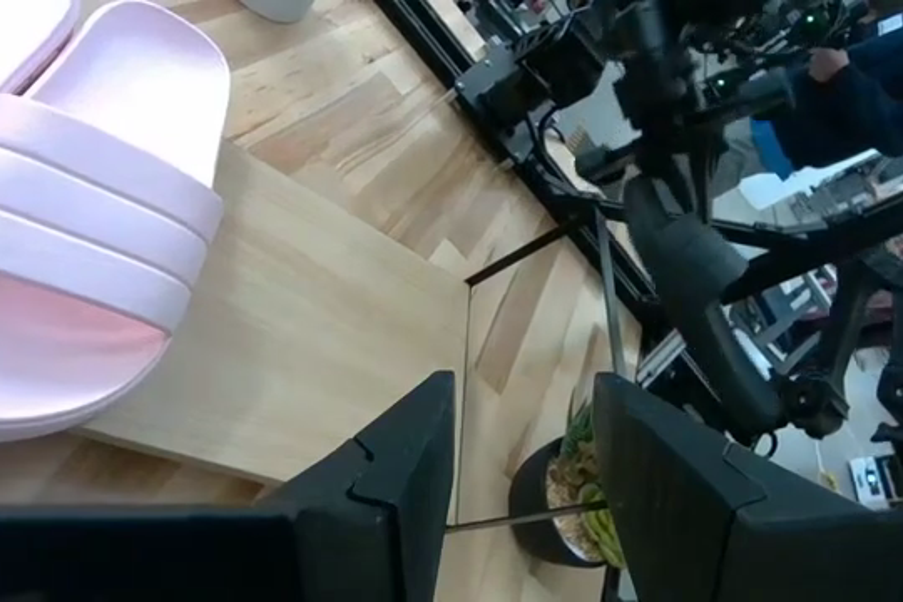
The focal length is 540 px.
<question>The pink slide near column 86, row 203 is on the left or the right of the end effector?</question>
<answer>left</answer>
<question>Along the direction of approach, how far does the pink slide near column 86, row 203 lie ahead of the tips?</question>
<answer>12.1 centimeters</answer>
